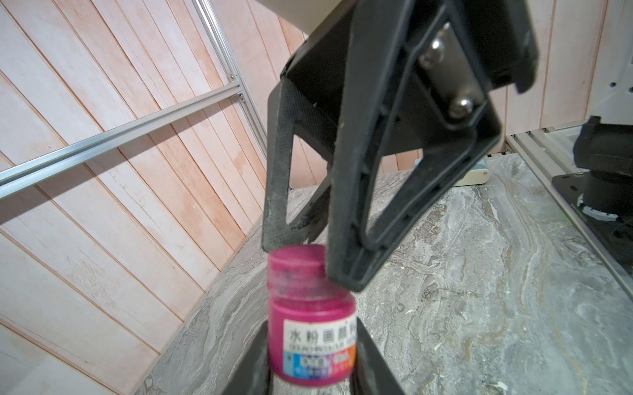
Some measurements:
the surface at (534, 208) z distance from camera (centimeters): 38.8
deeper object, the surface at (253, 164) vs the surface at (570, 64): surface at (253, 164)
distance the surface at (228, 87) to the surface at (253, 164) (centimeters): 22.9
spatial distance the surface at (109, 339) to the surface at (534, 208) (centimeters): 79.4
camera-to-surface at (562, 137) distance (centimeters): 49.2
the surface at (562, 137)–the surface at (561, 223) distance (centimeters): 27.1
